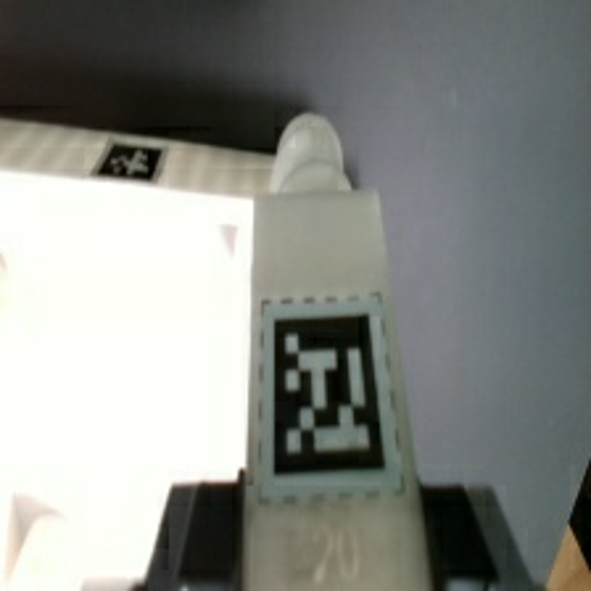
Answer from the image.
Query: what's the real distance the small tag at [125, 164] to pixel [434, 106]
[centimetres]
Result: Roughly 12.9 cm in a straight line.
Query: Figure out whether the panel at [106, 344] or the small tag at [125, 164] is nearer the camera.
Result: That would be the small tag.
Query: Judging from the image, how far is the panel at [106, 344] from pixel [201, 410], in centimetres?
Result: Approximately 4.9 cm.
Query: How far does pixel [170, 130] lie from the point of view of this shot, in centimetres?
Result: 17.8 cm or so.
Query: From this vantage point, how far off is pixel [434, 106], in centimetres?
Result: The depth is 18.2 cm.
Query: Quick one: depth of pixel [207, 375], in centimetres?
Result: It's about 21.1 cm away.
